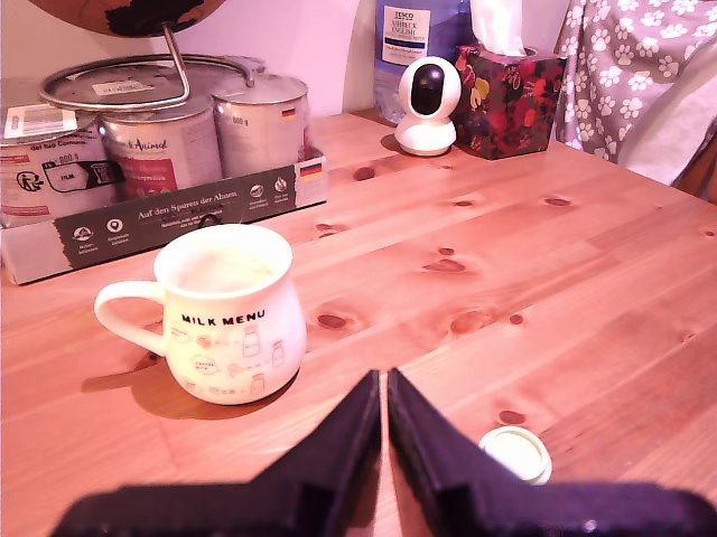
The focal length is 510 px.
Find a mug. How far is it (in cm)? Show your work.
Position in the image: (232, 344)
Edge pixels: (168, 245), (270, 392)
Span in the image = sqrt((270 - 168)^2 + (392 - 245)^2) = 179 px
True span: about 11.3 cm
Depth = focal length * true span / span in the image = 510 * 11.3 / 179 = 32.2 cm
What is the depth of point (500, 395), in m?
0.347
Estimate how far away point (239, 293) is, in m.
0.287
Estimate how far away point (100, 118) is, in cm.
44.1
